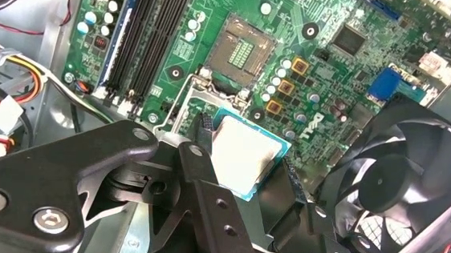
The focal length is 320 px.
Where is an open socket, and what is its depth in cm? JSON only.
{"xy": [239, 54], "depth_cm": 24.2}
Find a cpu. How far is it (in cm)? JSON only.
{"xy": [243, 154], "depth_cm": 14.8}
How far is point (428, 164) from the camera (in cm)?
17.0
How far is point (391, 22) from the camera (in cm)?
23.0
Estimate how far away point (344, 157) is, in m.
0.23
